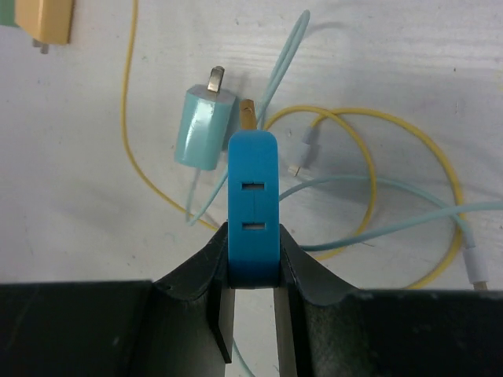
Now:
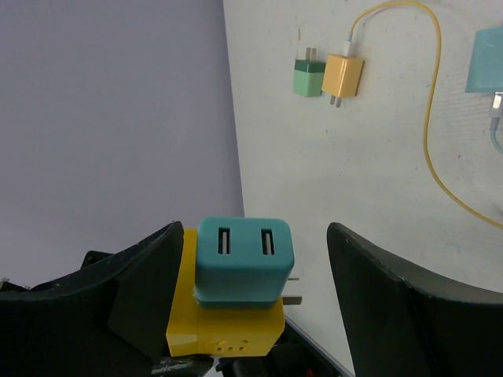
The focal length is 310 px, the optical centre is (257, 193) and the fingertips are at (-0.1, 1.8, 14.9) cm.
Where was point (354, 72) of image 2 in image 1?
[57, 14]
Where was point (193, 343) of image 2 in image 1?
out of view
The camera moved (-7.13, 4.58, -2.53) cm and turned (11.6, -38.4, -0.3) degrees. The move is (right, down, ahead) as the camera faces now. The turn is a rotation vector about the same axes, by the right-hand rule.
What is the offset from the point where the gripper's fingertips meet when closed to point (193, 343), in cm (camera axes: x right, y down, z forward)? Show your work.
In image 1: out of view, so can't triangulate
Depth by eye ≈ 15.7 cm
Right of the camera = (x - centre x) × depth / focal length = (193 - 257) × 15.7 / 310 = -3.2 cm
Down from the camera = (y - centre y) × depth / focal length = (343 - 193) × 15.7 / 310 = 7.6 cm
Offset = (right, down, depth) - fingertips = (-3.2, 7.6, 15.7) - (-0.1, 1.8, 14.9) = (-3.1, 5.8, 0.8) cm
If I closed now, would that point be between the fingertips? no
